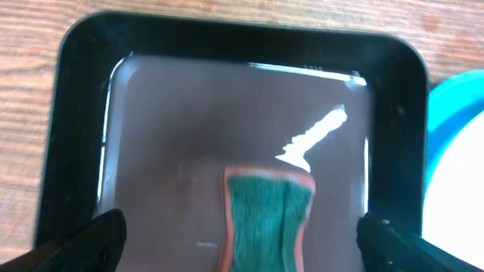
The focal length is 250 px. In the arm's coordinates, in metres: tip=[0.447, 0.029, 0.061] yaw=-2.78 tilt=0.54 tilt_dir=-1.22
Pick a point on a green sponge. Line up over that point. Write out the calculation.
Green sponge: pixel (266, 219)
Going straight down, the gripper lands at: (240, 204)
Error right in the image ~ 0.014 m
Error up in the image ~ -0.008 m
Image right, in the arm's axes = (cos(yaw), sin(yaw)) = (cos(-2.78), sin(-2.78)) = (-0.935, -0.354)
Image up, in the arm's axes = (-sin(yaw), cos(yaw)) = (0.354, -0.935)
Move = error right * image right + error up * image up = 0.014 * (-0.935, -0.354) + (-0.008) * (0.354, -0.935) = (-0.016, 0.003) m
Target = tip + move = (0.447, 0.029) + (-0.016, 0.003) = (0.431, 0.032) m
Length of the move = sqrt((-0.016)**2 + 0.003**2) = 0.016 m
Lined up to begin with (within 0.02 m)? 0.016 < 0.02, so yes
